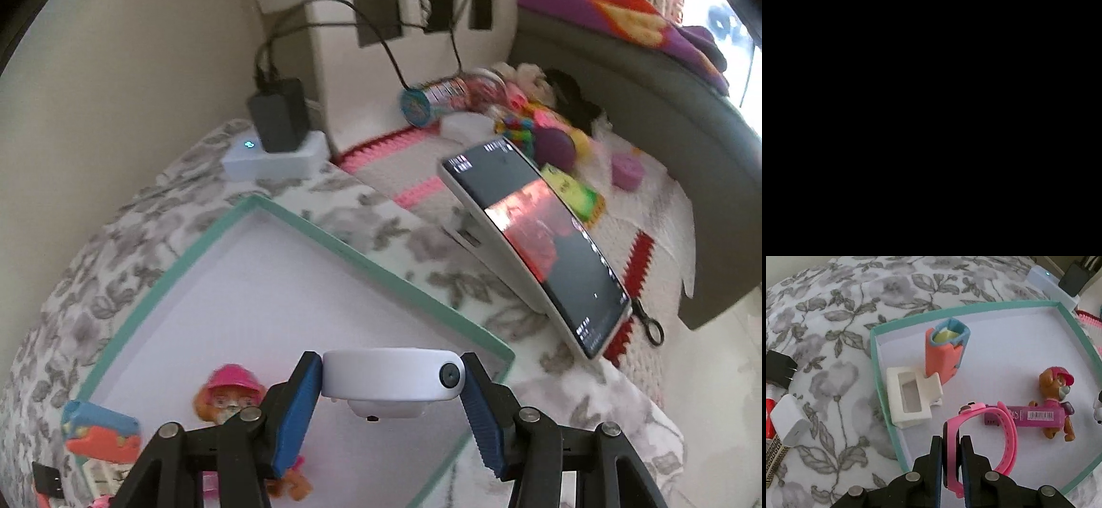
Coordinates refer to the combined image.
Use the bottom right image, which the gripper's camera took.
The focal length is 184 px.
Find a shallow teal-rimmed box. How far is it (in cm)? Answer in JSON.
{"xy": [873, 356], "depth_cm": 15.9}
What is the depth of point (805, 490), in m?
0.129
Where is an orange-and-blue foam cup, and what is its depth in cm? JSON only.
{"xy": [945, 353], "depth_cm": 12.9}
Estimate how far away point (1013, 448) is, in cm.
11.7
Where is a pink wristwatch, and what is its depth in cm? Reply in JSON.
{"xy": [997, 437], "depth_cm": 17.1}
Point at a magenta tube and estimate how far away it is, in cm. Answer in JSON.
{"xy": [1036, 417], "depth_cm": 15.1}
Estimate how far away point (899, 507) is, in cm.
6.1
